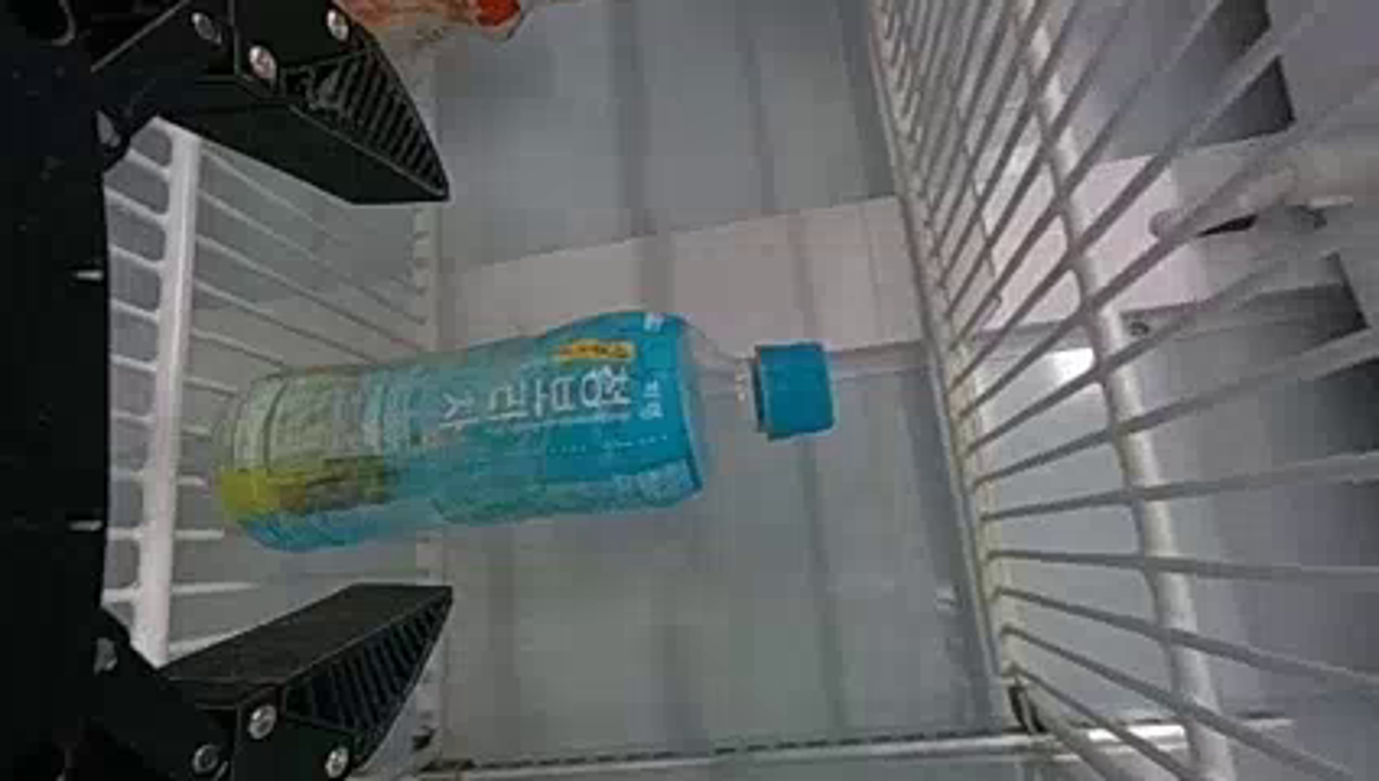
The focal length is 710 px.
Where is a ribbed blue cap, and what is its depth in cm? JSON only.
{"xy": [791, 382], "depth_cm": 22.6}
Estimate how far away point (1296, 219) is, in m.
0.35
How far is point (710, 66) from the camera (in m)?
0.44
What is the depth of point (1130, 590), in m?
0.33
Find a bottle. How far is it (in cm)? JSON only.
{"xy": [538, 427], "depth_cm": 21.9}
